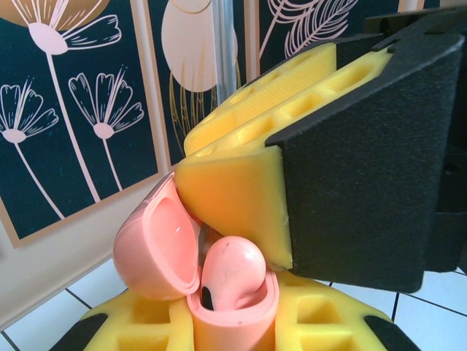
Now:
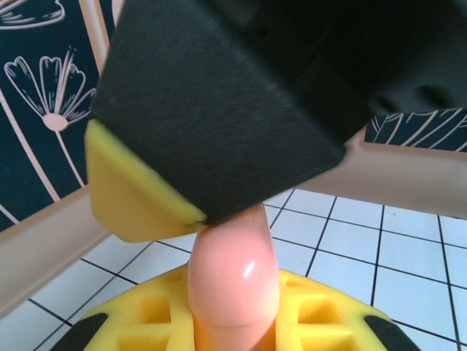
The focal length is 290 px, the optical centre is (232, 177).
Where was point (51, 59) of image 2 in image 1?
[106, 75]
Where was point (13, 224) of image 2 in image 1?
[59, 220]
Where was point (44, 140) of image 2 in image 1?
[92, 146]
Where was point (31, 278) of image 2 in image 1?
[68, 270]
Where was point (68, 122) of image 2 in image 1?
[114, 131]
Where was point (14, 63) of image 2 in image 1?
[76, 79]
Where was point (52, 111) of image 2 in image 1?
[102, 121]
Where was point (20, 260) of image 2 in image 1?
[62, 253]
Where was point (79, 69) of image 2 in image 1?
[128, 85]
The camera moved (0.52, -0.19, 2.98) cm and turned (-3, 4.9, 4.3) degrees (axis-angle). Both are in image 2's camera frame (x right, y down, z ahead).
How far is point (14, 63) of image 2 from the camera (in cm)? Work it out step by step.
Match in image 1: (76, 79)
Lens distortion: small
Corrected for the turn = (76, 79) rotated by (3, -4.9, -4.3) degrees = (31, 70)
Parallax in x = 31 − 14 = 17 px
Pixels from centre = 31 − 232 = -201 px
Depth = (focal length × move right − pixels from centre × move ahead) ÷ parallax = (290 × 0.52 − (-201) × 2.98) ÷ 17 = (150.8 − (-598.98)) ÷ 17 = 749.78 ÷ 17 = 44.1 cm
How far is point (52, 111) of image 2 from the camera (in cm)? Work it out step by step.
Match in image 1: (102, 121)
Lens distortion: small
Corrected for the turn = (102, 121) rotated by (3, -4.9, -4.3) degrees = (65, 114)
Parallax in x = 65 − 52 = 13 px
Pixels from centre = 65 − 232 = -167 px
Depth = (focal length × move right − pixels from centre × move ahead) ÷ parallax = (290 × 0.52 − (-167) × 2.98) ÷ 13 = (150.8 − (-497.66)) ÷ 13 = 648.46 ÷ 13 = 49.9 cm
